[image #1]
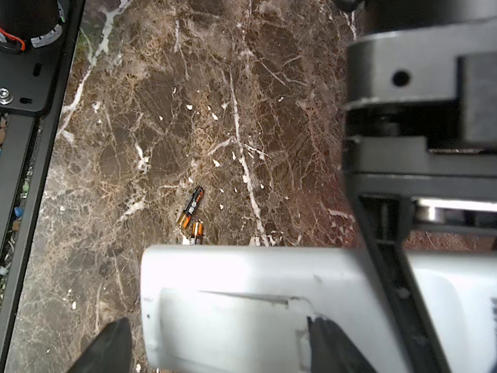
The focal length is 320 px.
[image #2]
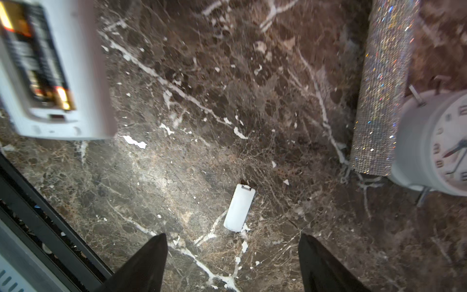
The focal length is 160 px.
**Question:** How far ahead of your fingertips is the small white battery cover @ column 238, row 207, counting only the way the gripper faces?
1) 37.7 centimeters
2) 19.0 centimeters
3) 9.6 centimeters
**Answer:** 3) 9.6 centimeters

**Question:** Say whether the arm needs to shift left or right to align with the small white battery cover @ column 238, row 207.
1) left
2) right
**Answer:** 2) right

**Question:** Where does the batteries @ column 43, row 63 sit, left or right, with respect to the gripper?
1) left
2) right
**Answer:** 1) left

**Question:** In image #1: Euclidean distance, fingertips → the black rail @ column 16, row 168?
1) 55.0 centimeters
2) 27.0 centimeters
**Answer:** 2) 27.0 centimeters

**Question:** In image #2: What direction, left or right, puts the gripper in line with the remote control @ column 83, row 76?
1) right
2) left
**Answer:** 2) left

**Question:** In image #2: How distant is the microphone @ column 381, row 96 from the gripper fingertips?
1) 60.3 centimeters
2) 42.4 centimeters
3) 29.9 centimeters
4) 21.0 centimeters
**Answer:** 4) 21.0 centimeters

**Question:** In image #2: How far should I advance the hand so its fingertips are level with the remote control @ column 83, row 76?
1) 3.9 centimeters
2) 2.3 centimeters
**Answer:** 1) 3.9 centimeters

